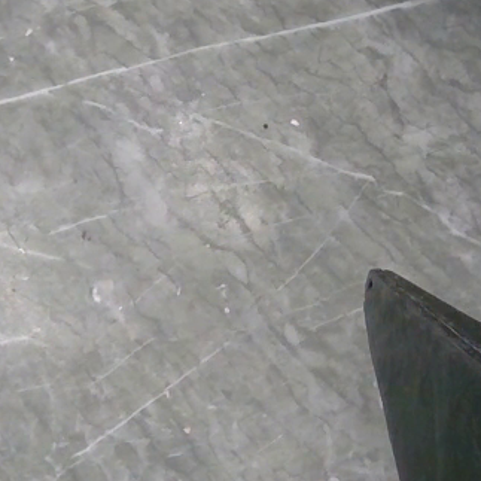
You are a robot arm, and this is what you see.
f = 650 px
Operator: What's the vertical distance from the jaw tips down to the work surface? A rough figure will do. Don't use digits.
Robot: Sixteen centimetres.
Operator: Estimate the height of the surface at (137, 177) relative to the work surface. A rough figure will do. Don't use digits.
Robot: Zero centimetres.
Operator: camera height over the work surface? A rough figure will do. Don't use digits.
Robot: Thirty centimetres.
